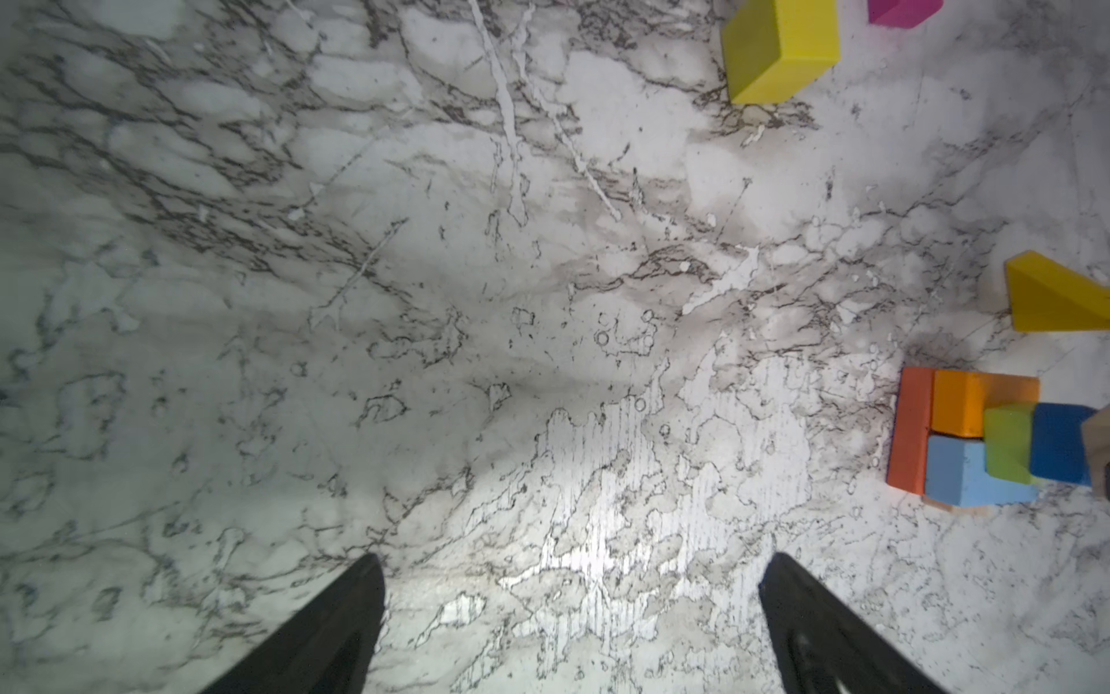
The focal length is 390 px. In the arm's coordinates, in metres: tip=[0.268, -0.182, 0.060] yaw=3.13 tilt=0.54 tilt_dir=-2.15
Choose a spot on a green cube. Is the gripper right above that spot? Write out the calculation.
Green cube: at (1007, 420)
Where the gripper would land: (521, 496)
Offset right in the image ≈ 0.213 m
Offset up in the image ≈ 0.021 m
Image right, in the arm's axes = (cos(yaw), sin(yaw)) = (cos(3.13), sin(3.13)) = (-1.000, 0.012)
Image up, in the arm's axes = (-sin(yaw), cos(yaw)) = (-0.012, -1.000)
Move = offset right * image right + offset up * image up = 0.213 * (-1.000, 0.012) + 0.021 * (-0.012, -1.000) = (-0.213, -0.018) m
Goal = tip + move = (0.268, -0.182) + (-0.213, -0.018) = (0.055, -0.200) m
Distance to move = sqrt((-0.213)^2 + (-0.018)^2) = 0.214 m
Lined up (within 0.02 m)? 0.214 >= 0.02, so no
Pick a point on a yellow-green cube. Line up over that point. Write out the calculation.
Yellow-green cube: at (780, 39)
Where the gripper would land: (521, 496)
Offset right in the image ≈ 0.092 m
Offset up in the image ≈ 0.160 m
Image right, in the arm's axes = (cos(yaw), sin(yaw)) = (cos(3.13), sin(3.13)) = (-1.000, 0.012)
Image up, in the arm's axes = (-sin(yaw), cos(yaw)) = (-0.012, -1.000)
Move = offset right * image right + offset up * image up = 0.092 * (-1.000, 0.012) + 0.160 * (-0.012, -1.000) = (-0.094, -0.159) m
Goal = tip + move = (0.268, -0.182) + (-0.094, -0.159) = (0.174, -0.341) m
Distance to move = sqrt((-0.094)^2 + (-0.159)^2) = 0.185 m
Already lined up (within 0.02 m)? 0.185 >= 0.02, so no
